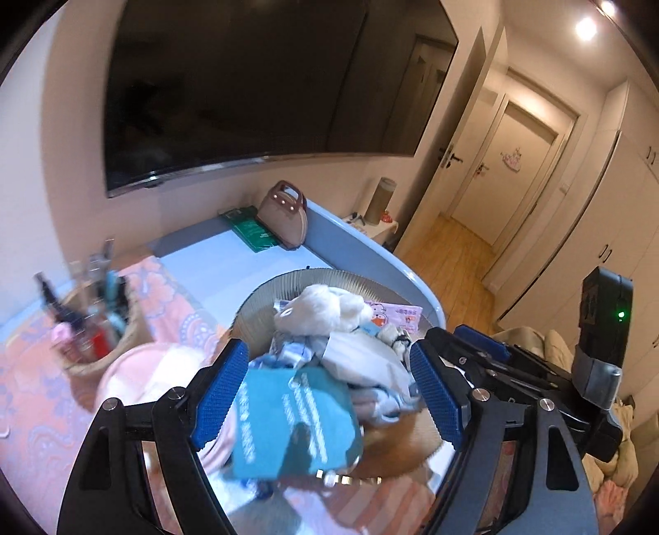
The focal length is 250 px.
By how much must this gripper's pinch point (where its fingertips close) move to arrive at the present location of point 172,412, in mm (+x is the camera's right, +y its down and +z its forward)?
(-48, 8, -71)

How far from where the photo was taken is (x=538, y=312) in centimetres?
133.3

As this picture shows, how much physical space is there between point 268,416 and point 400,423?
188 millimetres

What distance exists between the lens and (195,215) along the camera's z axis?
0.434 m

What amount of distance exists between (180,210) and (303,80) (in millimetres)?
307

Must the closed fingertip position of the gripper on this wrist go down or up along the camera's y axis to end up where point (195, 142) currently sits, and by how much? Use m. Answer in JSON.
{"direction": "up", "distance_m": 0.192}

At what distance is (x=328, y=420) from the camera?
0.184 meters

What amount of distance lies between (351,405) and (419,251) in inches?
97.95

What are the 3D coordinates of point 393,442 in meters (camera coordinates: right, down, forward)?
(0.081, 0.201, 0.248)

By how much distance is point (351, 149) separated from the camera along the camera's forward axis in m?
0.517

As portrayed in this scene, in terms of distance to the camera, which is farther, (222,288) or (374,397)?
(222,288)

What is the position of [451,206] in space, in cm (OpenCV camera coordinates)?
(187.2, -102.4, 337.5)

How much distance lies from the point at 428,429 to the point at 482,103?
183.8cm

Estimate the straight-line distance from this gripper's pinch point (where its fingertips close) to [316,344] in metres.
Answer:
0.108

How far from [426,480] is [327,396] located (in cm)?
19.4

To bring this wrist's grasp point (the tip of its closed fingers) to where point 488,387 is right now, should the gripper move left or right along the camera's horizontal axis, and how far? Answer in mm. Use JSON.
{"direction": "right", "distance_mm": 91}

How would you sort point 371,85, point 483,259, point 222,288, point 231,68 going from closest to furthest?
1. point 231,68
2. point 222,288
3. point 371,85
4. point 483,259

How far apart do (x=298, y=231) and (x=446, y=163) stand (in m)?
1.369

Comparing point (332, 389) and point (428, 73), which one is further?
point (428, 73)

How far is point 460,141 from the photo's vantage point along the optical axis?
1.262 m

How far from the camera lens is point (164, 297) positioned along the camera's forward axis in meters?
0.298

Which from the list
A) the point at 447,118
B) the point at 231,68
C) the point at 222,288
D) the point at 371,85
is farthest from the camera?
the point at 447,118

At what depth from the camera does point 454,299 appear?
2.110 meters

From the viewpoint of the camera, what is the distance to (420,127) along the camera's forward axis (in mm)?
732

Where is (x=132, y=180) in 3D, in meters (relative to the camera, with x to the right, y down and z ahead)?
(-0.214, -0.104, 0.204)

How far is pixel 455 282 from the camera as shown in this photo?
2315mm

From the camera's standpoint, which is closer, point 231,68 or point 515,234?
point 231,68
